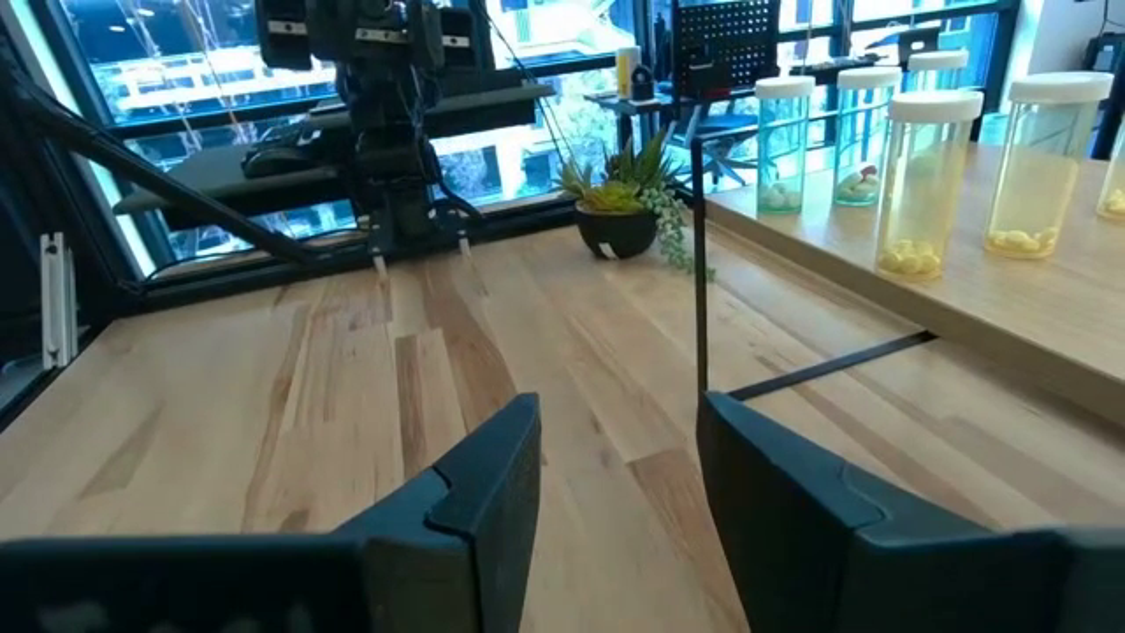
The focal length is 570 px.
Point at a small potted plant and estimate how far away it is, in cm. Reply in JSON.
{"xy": [630, 211], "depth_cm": 61.7}
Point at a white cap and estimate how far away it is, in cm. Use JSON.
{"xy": [927, 106], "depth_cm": 18.0}
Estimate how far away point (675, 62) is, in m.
2.30
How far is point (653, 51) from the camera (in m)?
2.41
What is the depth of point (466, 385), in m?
0.45
